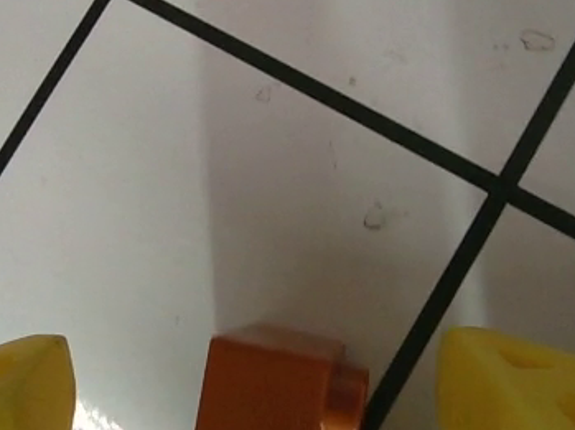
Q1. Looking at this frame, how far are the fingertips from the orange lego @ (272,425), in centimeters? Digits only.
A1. 1.3

